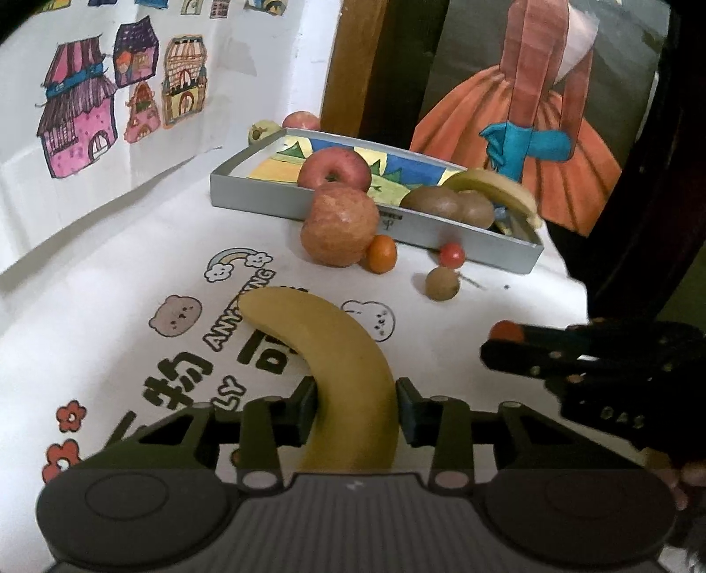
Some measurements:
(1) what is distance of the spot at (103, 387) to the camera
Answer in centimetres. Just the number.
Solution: 14.2
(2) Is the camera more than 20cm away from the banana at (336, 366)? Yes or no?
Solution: no
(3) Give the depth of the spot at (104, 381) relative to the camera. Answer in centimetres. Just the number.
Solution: 14.5
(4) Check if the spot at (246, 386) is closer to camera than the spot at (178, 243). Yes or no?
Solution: yes
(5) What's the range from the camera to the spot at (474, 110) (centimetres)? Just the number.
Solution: 65.6
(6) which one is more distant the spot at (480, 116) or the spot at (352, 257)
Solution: spot at (480, 116)
